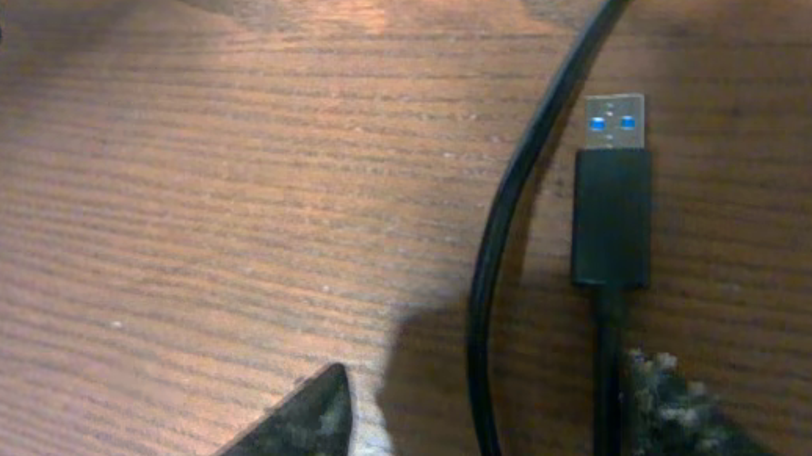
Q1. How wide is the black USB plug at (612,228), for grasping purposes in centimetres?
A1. 1.4 centimeters

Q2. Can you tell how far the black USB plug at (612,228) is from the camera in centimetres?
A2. 9.9 centimeters

